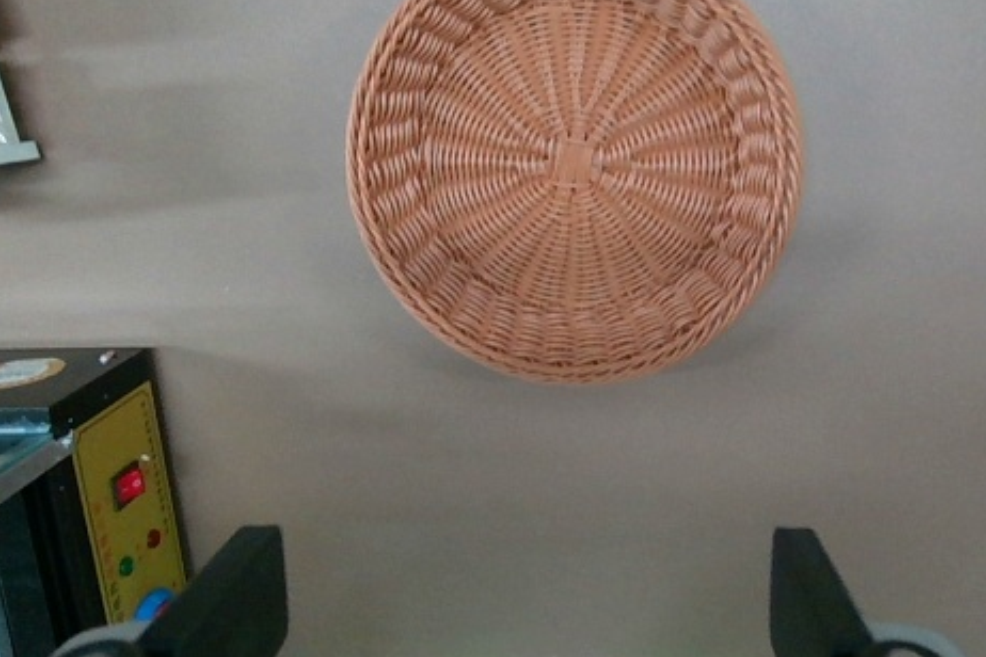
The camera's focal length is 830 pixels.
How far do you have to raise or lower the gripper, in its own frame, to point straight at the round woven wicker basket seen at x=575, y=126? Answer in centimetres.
up: 8.5 cm
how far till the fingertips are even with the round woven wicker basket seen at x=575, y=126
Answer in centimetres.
42.3 cm
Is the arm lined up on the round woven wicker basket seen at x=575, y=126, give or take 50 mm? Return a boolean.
false
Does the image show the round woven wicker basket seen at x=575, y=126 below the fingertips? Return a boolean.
false
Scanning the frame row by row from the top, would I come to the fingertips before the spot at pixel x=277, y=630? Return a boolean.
true
